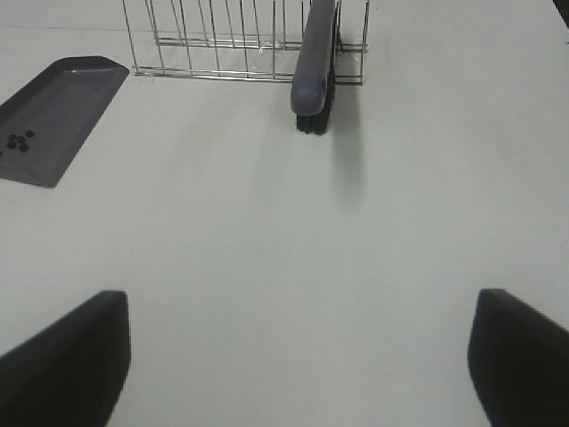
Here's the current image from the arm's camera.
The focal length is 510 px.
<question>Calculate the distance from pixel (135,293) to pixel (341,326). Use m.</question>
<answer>0.172 m</answer>
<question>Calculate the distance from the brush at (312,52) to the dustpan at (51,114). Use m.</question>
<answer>0.324 m</answer>
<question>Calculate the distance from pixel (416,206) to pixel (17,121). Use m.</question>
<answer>0.456 m</answer>
